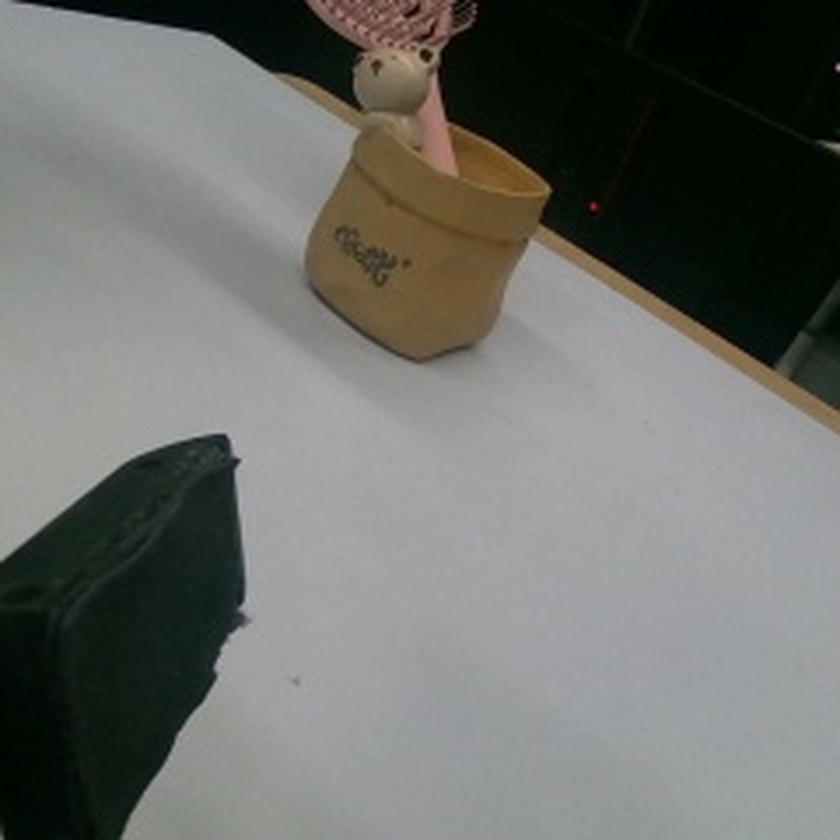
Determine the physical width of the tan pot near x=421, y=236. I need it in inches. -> Width-wise, the tan pot near x=421, y=236 comes in at 3 in.
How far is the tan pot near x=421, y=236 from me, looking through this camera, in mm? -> The tan pot near x=421, y=236 has a depth from the camera of 281 mm.
